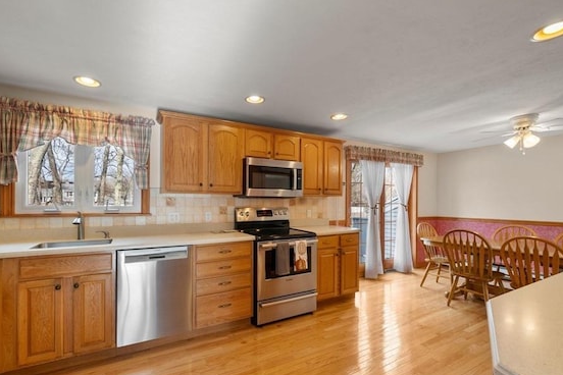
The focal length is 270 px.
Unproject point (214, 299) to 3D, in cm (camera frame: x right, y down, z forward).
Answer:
(-63, 105, 249)

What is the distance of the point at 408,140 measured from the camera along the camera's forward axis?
171 inches

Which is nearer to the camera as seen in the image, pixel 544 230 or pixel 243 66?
pixel 243 66

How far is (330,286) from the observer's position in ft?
10.7

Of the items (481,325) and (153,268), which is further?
(481,325)

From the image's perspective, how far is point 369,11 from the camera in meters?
1.40

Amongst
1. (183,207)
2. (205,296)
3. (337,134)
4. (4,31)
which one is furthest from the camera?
(337,134)

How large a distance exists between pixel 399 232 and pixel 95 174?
4553mm

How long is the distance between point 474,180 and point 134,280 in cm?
547

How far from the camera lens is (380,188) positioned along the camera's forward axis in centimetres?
453

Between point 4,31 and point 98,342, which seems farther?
point 98,342

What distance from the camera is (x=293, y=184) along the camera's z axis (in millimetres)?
3296

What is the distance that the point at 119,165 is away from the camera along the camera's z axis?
2.68 metres

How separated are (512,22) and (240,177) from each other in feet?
7.78

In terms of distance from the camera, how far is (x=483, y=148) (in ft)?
16.0

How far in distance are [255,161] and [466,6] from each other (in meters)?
2.11

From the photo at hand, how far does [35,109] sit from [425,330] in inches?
160

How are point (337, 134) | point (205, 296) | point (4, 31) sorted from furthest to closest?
point (337, 134), point (205, 296), point (4, 31)

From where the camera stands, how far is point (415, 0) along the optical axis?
1.33 m

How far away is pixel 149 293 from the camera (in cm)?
222

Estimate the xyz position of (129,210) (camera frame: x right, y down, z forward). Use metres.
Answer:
(-1.54, 0.24, 2.69)

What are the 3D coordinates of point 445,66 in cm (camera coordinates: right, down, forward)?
(114, -84, 199)

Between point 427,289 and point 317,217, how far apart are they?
186 cm
